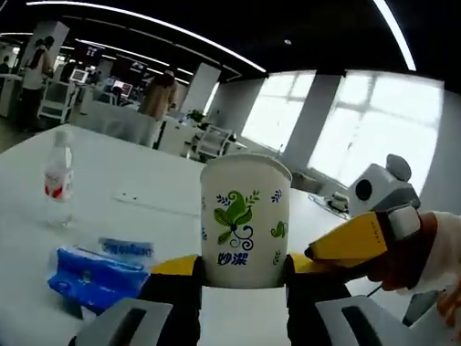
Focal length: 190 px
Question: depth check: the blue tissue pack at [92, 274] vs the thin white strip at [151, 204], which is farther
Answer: thin white strip

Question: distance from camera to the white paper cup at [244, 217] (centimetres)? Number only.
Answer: 9.4

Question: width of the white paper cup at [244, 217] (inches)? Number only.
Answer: 1.9

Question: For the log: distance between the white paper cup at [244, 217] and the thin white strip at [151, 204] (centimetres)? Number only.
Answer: 45.5

